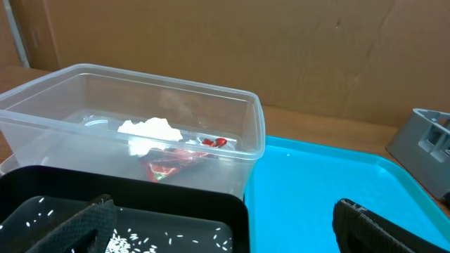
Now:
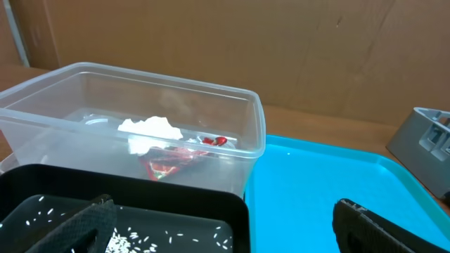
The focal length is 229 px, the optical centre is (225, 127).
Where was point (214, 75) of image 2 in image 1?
[213, 76]
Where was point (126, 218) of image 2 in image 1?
[126, 219]
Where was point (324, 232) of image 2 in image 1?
[324, 234]
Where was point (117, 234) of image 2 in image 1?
[117, 235]
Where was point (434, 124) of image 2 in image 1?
[433, 125]
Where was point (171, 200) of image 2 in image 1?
[171, 201]
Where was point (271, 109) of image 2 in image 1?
[271, 110]
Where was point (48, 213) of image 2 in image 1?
[48, 215]
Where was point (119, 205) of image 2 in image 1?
[119, 206]
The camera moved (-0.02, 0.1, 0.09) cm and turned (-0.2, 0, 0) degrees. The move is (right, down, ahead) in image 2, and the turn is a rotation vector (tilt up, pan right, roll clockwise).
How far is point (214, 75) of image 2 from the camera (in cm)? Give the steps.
Match in image 1: (213, 76)
Lens distortion: small
Corrected for the turn = (213, 76) rotated by (0.2, 0, 0) degrees = (213, 75)
Shift in x = 213 − 214 = -1 px, too small to triangulate
Depth ≈ 59.9 cm
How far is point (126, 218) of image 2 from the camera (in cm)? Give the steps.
Match in image 1: (126, 219)
Lens distortion: small
Corrected for the turn = (126, 219) rotated by (0.2, 0, 0) degrees = (126, 218)
Shift in x = 126 − 126 = 0 px, too small to triangulate
Depth ≈ 26.4 cm
